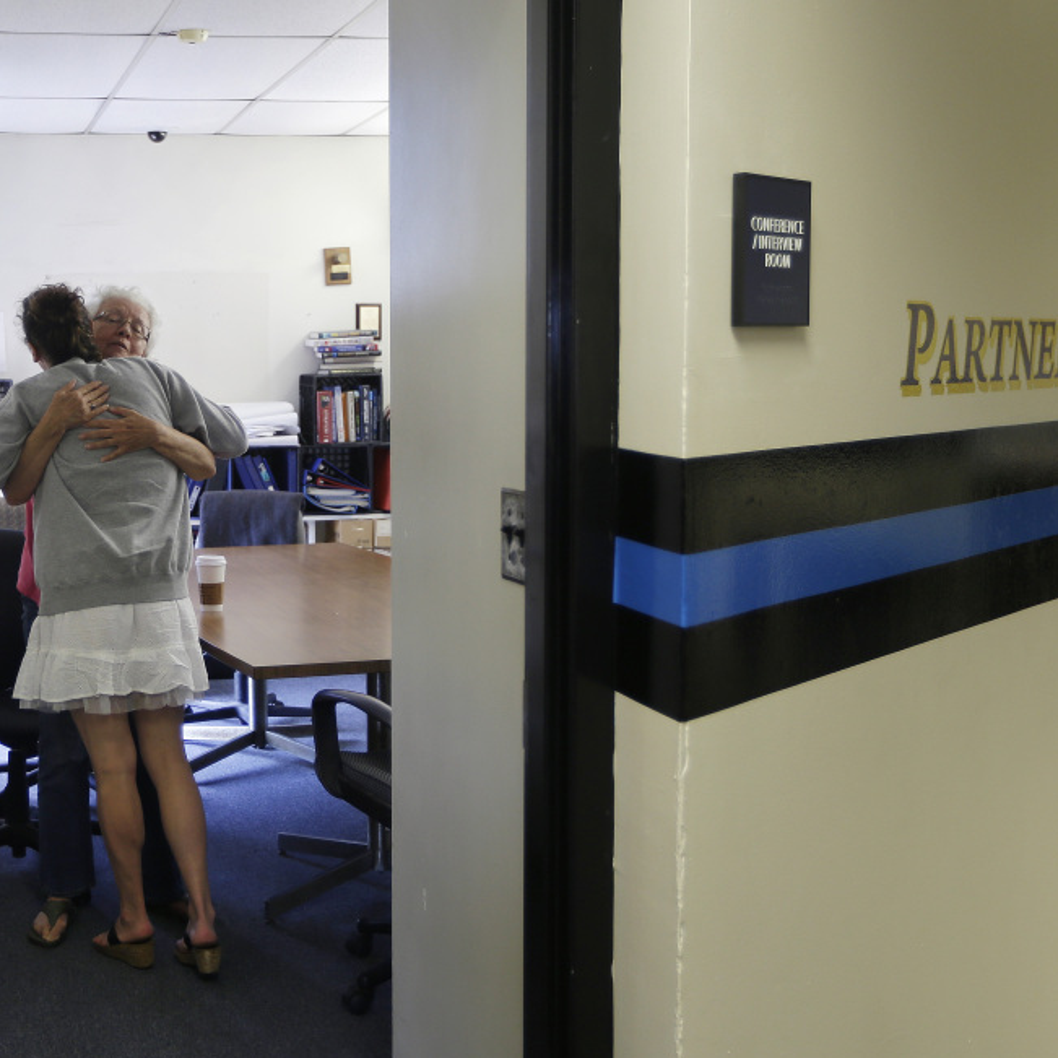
Q1. How far does the camera sit from the woman with dark hair at (116, 600) (centimetres)? Answer in JSON.
A1. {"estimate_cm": 465}

Q2. How far does the camera sit from the gray cardigan at (99, 498) (centimetres)? Answer in JSON.
A2. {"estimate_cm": 463}

Q3. How far does the camera sit from pixel (372, 881) (centimetres)? Answer in JSON.
A3. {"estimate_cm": 546}

Q4. How far does the camera sit from pixel (828, 946) (centimetres)? Answer in JSON.
A4. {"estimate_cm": 346}

Q5. How far does the camera sit from pixel (948, 280) (centimetres)? Answer in JSON.
A5. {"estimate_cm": 351}

Q6. How far does the camera sit from pixel (151, 644) (centimetres)? Answer in JSON.
A6. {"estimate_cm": 468}

Q7. Taking depth into account, what's the distance between the woman with dark hair at (116, 600) and the gray cardigan at (99, 498) (centimetres)? Answer in JSON.
A7. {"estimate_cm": 24}

